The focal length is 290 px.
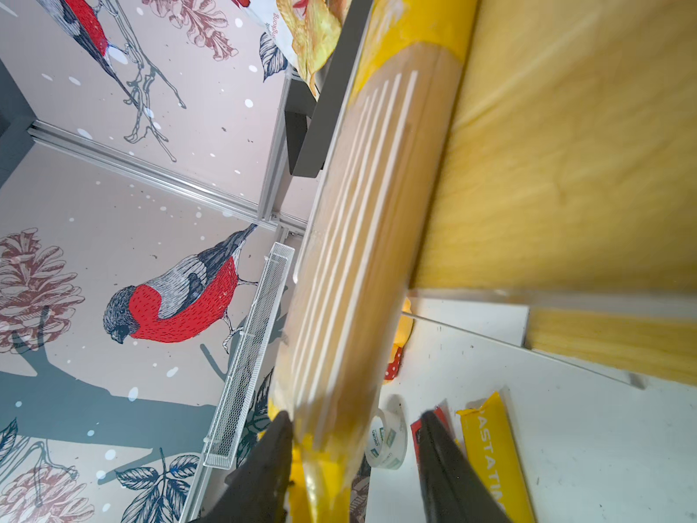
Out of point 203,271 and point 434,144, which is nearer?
point 434,144

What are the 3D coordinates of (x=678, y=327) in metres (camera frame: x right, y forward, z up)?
(0.183, 0.157, -0.034)

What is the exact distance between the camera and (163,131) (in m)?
0.644

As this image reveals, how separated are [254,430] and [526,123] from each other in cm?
79.0

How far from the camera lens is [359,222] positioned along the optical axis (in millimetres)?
92

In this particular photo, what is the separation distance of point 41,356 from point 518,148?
866mm

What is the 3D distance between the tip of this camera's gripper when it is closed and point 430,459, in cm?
2.6

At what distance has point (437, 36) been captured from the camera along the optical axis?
0.087m

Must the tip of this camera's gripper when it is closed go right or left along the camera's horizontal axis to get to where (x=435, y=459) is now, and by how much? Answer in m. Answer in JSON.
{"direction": "right", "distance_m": 0.021}

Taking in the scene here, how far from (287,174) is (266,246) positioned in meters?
0.237

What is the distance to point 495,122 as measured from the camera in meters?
0.069

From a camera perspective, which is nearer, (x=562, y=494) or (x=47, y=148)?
(x=562, y=494)

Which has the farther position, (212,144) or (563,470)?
(212,144)

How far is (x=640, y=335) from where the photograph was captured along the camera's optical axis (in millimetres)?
172

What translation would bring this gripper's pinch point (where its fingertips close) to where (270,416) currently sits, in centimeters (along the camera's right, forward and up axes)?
(-3.2, 2.1, -0.7)

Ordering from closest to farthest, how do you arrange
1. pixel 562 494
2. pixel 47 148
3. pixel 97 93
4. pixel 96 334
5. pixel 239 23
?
1. pixel 562 494
2. pixel 239 23
3. pixel 97 93
4. pixel 96 334
5. pixel 47 148

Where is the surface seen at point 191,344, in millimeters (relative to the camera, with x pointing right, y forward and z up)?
(-368, 699, -182)

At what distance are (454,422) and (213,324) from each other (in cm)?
57.1

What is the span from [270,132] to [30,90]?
501 millimetres

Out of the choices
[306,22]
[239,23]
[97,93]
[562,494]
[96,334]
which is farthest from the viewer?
[96,334]

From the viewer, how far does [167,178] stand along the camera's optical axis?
2.476ft

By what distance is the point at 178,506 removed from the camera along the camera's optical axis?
61.0 centimetres

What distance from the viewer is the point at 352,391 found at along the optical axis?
85mm

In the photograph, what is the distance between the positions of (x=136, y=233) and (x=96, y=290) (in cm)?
14.3

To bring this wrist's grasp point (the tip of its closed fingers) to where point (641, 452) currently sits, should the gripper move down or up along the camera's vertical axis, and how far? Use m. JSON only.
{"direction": "down", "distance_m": 0.121}

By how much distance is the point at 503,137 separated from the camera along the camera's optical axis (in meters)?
0.064

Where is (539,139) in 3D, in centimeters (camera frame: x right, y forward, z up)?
(3.7, 5.6, 2.2)
